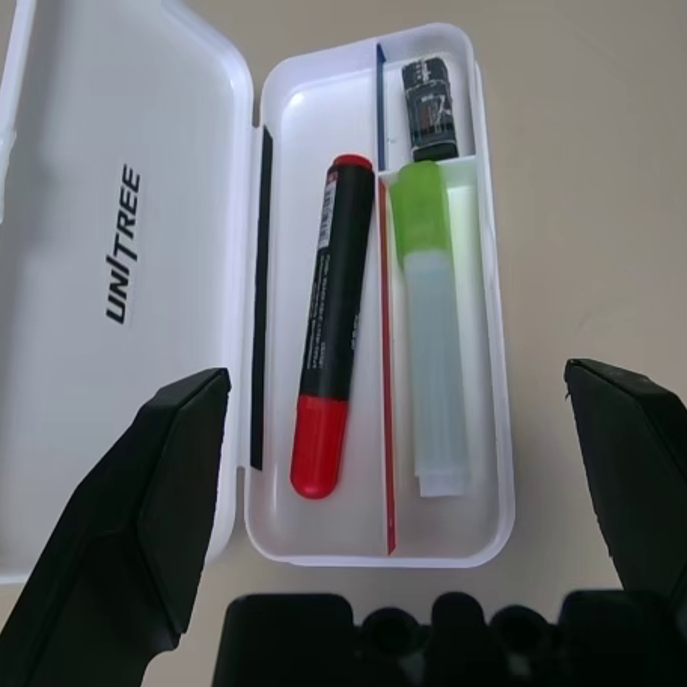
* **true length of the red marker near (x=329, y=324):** 12.6cm
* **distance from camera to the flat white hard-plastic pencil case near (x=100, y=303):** 17.9cm
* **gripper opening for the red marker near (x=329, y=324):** 1.7cm
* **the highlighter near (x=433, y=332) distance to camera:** 20.2cm
